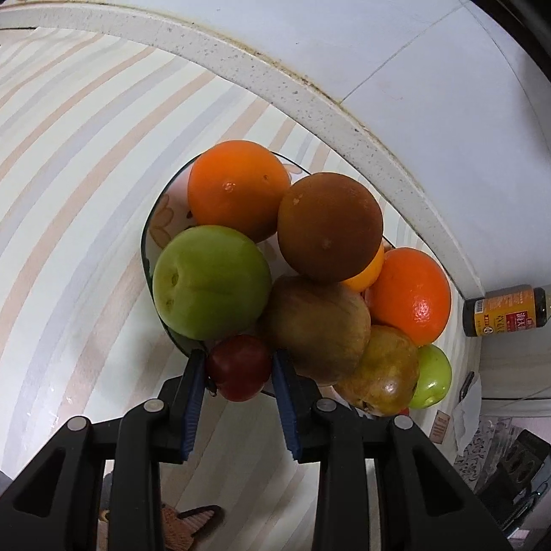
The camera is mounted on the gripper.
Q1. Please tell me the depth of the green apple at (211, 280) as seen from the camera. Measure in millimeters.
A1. 100 mm

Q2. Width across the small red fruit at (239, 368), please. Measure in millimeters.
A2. 30 mm

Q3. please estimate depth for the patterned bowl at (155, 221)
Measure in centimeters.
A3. 13.2 cm

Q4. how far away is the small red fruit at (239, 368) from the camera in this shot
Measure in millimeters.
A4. 111 mm

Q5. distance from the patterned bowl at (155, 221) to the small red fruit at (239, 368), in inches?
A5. 3.4 in

